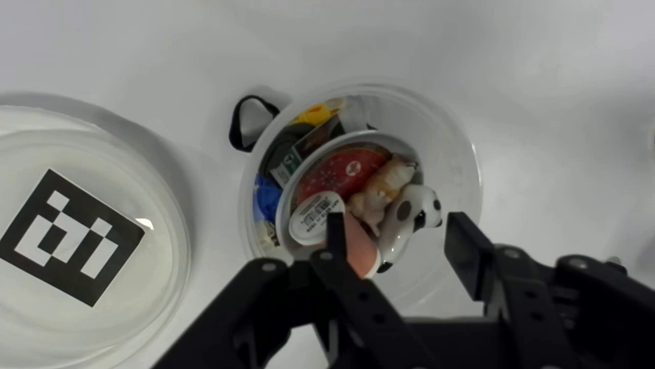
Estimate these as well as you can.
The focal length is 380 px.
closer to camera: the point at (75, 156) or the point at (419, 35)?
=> the point at (75, 156)
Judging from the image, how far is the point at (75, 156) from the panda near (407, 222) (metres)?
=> 0.168 meters
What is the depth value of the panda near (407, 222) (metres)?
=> 0.182 meters
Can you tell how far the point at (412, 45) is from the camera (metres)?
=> 0.236 meters
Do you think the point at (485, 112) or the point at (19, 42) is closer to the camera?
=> the point at (19, 42)
